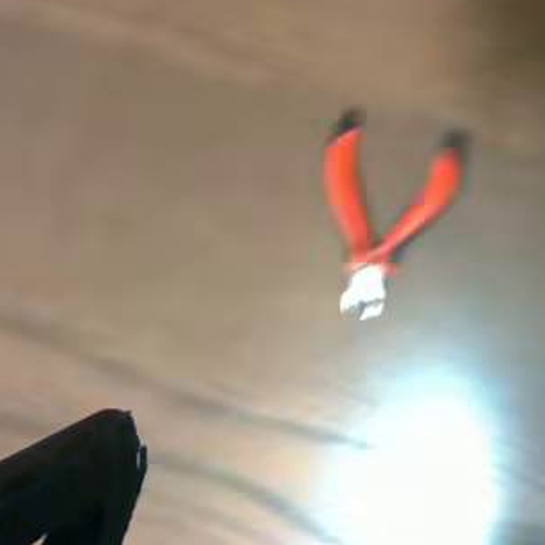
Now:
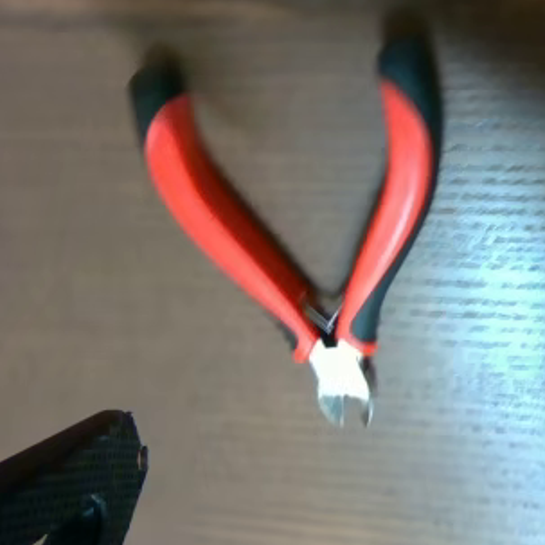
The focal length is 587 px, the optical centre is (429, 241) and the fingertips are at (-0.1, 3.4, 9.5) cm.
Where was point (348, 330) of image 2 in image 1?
[382, 255]
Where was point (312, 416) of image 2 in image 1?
[336, 309]
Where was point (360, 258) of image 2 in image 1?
[403, 220]
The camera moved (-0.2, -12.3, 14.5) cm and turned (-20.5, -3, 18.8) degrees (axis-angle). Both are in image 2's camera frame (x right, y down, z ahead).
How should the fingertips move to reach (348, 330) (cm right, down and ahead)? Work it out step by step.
Match in image 1: (382, 255)
Lens distortion: small
With the camera's turn undone = (382, 255) rotated by (20.5, 3, -18.8) degrees = (383, 52)
Shift in y = 52 - 330 = -278 px
Pixels from centre = 52 - 241 = -189 px
Depth = (focal length · move down - pixels from centre · move ahead) / shift = (587 · (-12.3) - (-189) · 14.5) / (-278) = (-7220.1 - (-2740.5)) / (-278) = -4479.6 / (-278) = 16.1 cm
Right of the camera = (x - centre x) · depth / focal length = (348 - 429) · 16.1 / 587 = -2.2 cm
Down from the camera = (y - centre y) · depth / focal length = (330 - 241) · 16.1 / 587 = 2.4 cm
Offset = (right, down, depth) - fingertips = (-2.2, 2.4, 16.1) - (-0.1, 3.4, 9.5) = (-2.1, -1.0, 6.6) cm
Would the fingertips close on that exact spot? no
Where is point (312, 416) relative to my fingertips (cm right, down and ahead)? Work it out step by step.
Match in image 1: (336, 309)
Lens distortion: small
With the camera's turn undone = (336, 309) rotated by (20.5, 3, -18.8) degrees = (358, 122)
Shift in y = 122 - 416 = -294 px
Pixels from centre = 122 - 241 = -119 px
Depth = (focal length · move down - pixels from centre · move ahead) / shift = (587 · (-12.3) - (-119) · 14.5) / (-294) = (-7220.1 - (-1725.5)) / (-294) = -5494.6 / (-294) = 18.7 cm
Right of the camera = (x - centre x) · depth / focal length = (312 - 429) · 18.7 / 587 = -3.7 cm
Down from the camera = (y - centre y) · depth / focal length = (416 - 241) · 18.7 / 587 = 5.6 cm
Offset = (right, down, depth) - fingertips = (-3.7, 5.6, 18.7) - (-0.1, 3.4, 9.5) = (-3.6, 2.2, 9.2) cm
Would the fingertips close on that exact spot? no
